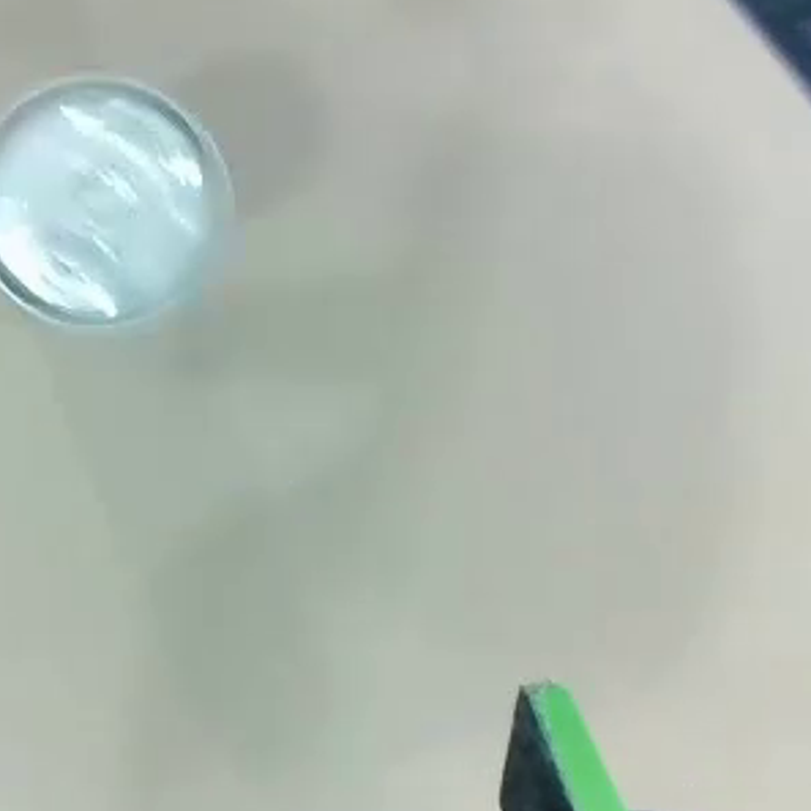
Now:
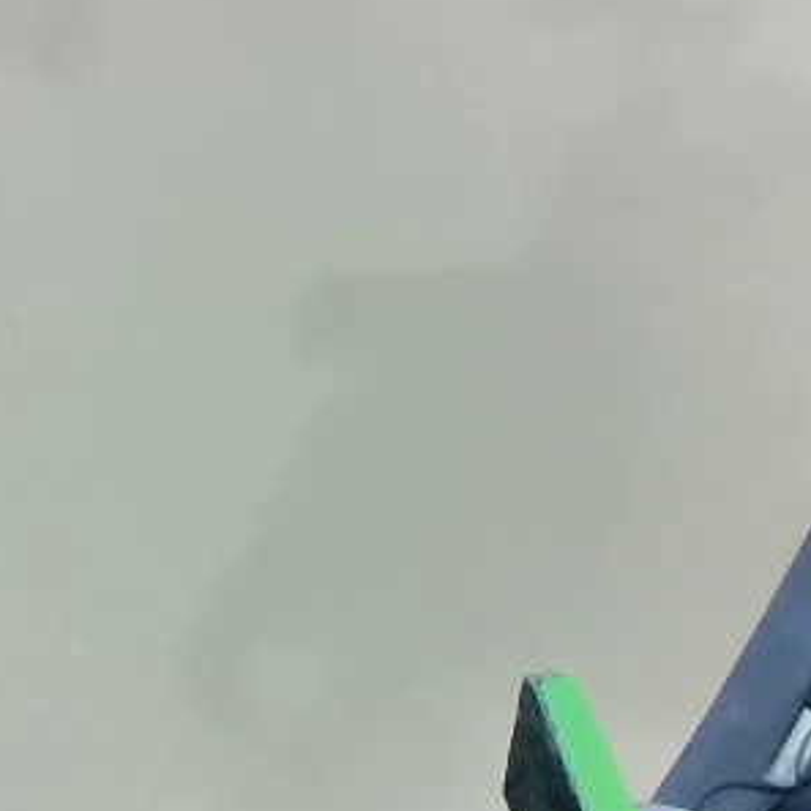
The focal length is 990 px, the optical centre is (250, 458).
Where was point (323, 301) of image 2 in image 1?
out of view
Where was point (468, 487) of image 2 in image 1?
out of view
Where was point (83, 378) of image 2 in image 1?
out of view
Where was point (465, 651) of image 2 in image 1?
out of view
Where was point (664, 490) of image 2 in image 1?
out of view
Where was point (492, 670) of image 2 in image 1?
out of view
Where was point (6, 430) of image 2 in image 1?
out of view
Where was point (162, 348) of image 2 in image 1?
out of view
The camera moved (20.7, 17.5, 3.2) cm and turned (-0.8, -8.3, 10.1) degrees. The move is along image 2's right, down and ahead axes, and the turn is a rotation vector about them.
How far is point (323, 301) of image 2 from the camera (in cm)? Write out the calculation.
Same point in image 1: out of view, so can't triangulate
Estimated depth ≈ 34.7 cm
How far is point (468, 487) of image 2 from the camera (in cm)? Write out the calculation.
Same point in image 1: out of view, so can't triangulate
Estimated depth ≈ 36.3 cm
